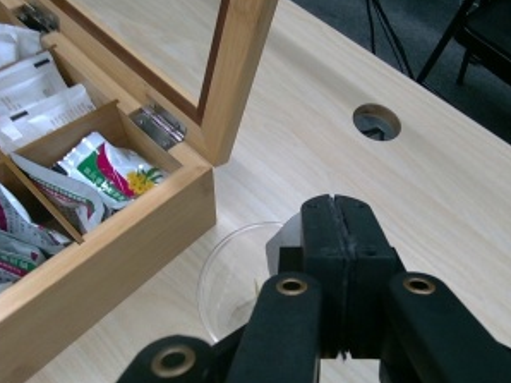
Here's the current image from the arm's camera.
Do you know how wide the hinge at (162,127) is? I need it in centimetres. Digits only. 1.9
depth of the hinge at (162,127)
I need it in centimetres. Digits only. 23.4
